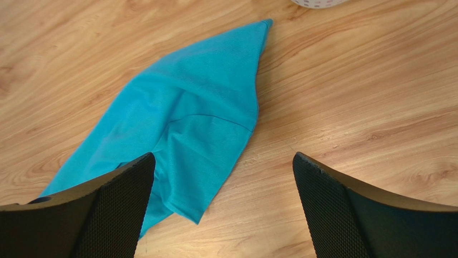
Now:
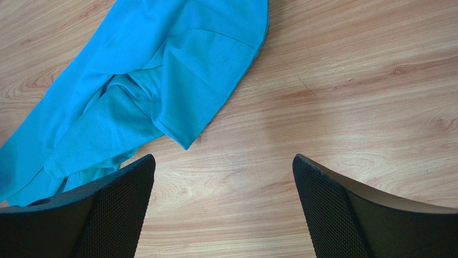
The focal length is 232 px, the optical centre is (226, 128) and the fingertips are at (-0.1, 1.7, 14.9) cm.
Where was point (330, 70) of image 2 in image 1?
[317, 139]
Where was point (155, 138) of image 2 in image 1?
[166, 216]
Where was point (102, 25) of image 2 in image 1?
[106, 114]
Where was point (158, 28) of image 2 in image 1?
[160, 116]
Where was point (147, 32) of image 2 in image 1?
[150, 121]
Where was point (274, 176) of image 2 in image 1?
[283, 240]
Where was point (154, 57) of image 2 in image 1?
[159, 142]
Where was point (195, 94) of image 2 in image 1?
[200, 171]
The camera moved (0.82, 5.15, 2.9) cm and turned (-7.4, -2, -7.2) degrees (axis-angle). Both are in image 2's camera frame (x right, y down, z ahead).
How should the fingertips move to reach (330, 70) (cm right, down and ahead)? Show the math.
Match in image 1: (317, 139)
Lens distortion: small
Corrected for the turn = (317, 139) rotated by (7.4, 2, 7.2) degrees = (326, 121)
Shift in y = 121 - 70 = 51 px
Pixels from centre = 121 - 128 = -7 px
Depth = (focal length * move down - pixels from centre * move ahead) / shift = (232 * 5.15 - (-7) * 2.9) / 51 = (1194.8 - (-20.3)) / 51 = 1215.1 / 51 = 23.8 cm
Right of the camera: about 10.8 cm
Down from the camera: about -6.0 cm
From the fingertips = (right, down, depth) - fingertips = (10.8, -6.0, 23.8) - (-0.1, 1.7, 14.9) = (10.9, -7.7, 8.9) cm
Between the fingers? no
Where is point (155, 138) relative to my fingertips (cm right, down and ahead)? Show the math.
Match in image 1: (166, 216)
Lens distortion: small
Corrected for the turn = (166, 216) rotated by (7.4, 2, 7.2) degrees = (168, 175)
Shift in y = 175 - 138 = 37 px
Pixels from centre = 175 - 128 = 47 px
Depth = (focal length * move down - pixels from centre * move ahead) / shift = (232 * 5.15 - 47 * 2.9) / 37 = (1194.8 - 136.3) / 37 = 1058.5 / 37 = 28.6 cm
Right of the camera = (x - centre x) * depth / focal length = (155 - 226) * 28.6 / 232 = -8.8 cm
Down from the camera = (y - centre y) * depth / focal length = (138 - 128) * 28.6 / 232 = 1.2 cm
From the fingertips = (right, down, depth) - fingertips = (-8.8, 1.2, 28.6) - (-0.1, 1.7, 14.9) = (-8.7, -0.5, 13.7) cm
Between the fingers? no
